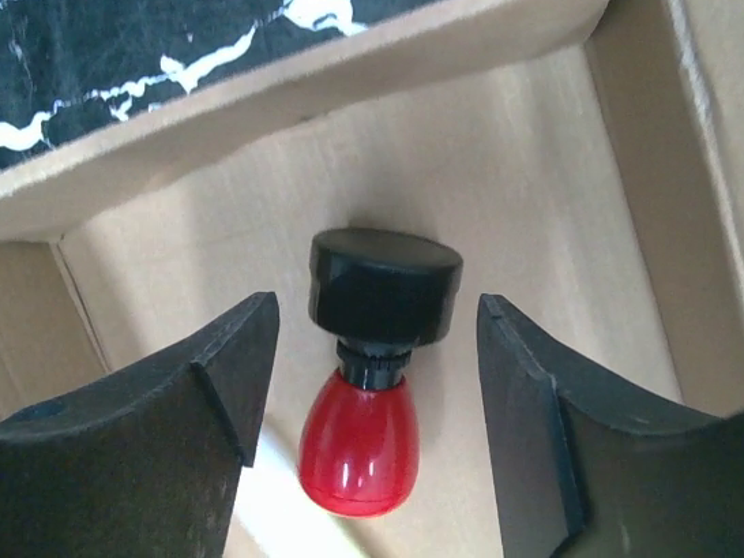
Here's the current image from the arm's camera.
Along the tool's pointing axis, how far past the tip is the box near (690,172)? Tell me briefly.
0.6 centimetres ahead.
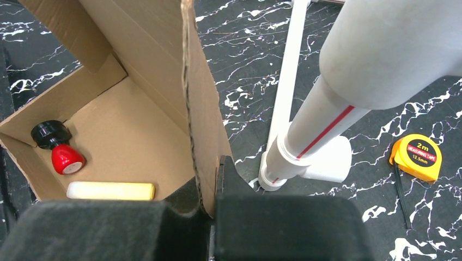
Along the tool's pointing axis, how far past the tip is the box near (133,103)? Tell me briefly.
19.7 centimetres ahead.
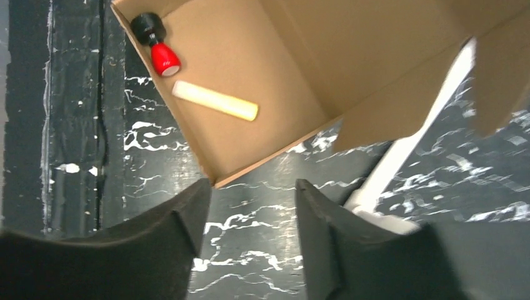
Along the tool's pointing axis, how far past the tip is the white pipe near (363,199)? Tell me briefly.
9.7 centimetres ahead.
